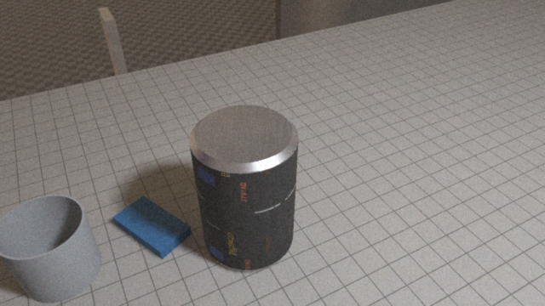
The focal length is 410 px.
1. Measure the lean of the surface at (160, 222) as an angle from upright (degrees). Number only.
90
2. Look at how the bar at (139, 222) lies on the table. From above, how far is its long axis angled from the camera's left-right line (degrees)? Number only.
37
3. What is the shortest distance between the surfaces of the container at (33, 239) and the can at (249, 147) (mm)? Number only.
80
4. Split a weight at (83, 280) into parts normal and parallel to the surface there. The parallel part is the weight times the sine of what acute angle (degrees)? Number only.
89
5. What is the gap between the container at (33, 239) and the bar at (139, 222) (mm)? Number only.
24
